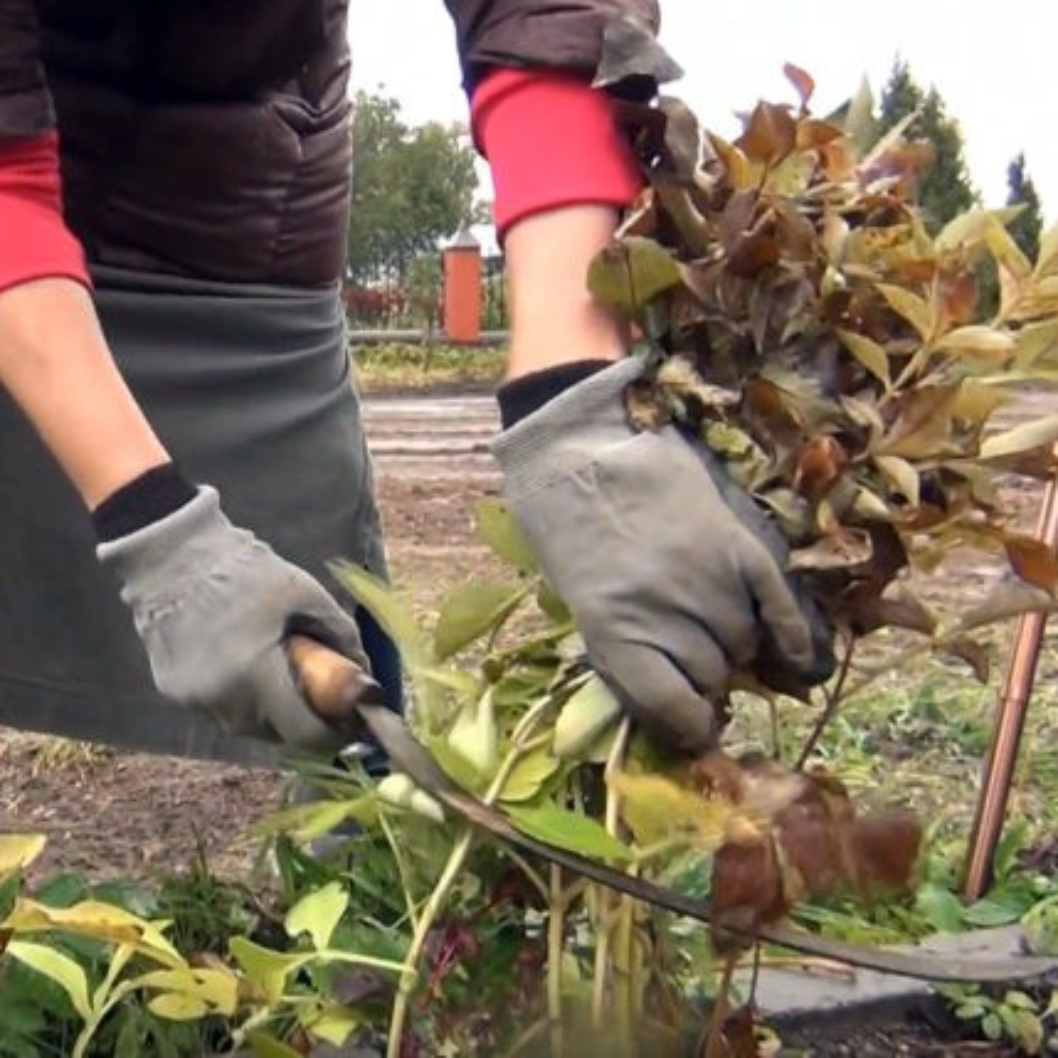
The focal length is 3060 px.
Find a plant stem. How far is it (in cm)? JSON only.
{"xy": [600, 898], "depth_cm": 130.3}
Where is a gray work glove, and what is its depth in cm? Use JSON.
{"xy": [654, 561], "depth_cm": 128.4}
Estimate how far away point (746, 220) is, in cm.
129.9
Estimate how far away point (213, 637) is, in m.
1.384
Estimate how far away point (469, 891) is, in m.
1.339
